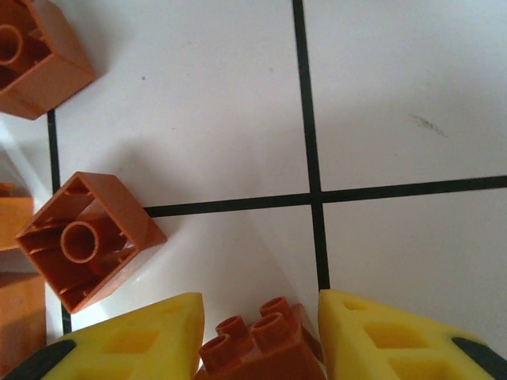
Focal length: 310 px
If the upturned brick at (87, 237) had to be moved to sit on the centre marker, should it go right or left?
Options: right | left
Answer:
right
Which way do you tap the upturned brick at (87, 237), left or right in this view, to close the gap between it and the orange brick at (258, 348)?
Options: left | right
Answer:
right
